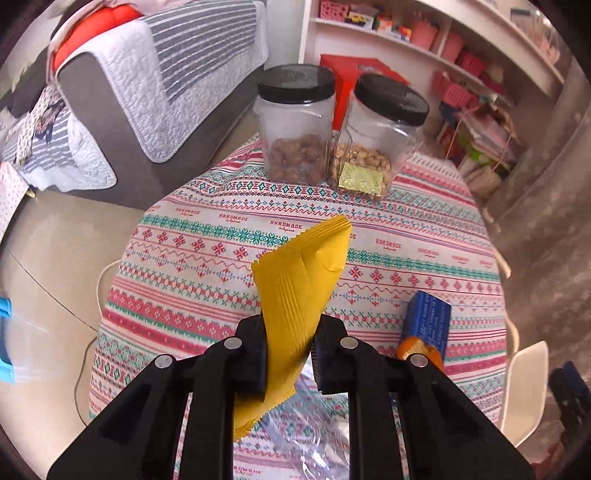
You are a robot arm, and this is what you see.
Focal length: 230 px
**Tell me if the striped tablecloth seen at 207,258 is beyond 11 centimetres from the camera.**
yes

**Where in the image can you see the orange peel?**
This image doesn't seem to have an orange peel in it.

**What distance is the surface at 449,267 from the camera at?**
28.4 centimetres

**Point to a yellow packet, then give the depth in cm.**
299,284, 9.0 centimetres

